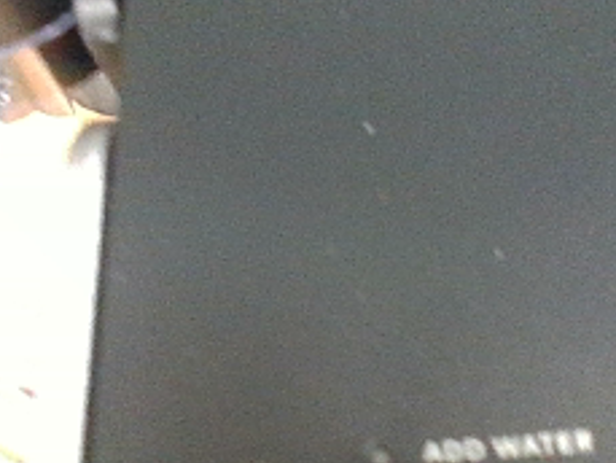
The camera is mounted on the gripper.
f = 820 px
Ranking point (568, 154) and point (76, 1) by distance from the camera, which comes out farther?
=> point (76, 1)
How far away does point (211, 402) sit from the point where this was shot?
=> ~3.1in
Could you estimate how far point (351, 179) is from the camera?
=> ~3.5in
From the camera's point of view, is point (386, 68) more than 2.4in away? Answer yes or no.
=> yes
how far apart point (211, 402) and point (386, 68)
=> ~1.7in
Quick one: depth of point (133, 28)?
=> ~4.1in
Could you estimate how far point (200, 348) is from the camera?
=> ~3.2in
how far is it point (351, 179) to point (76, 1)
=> ~1.8in
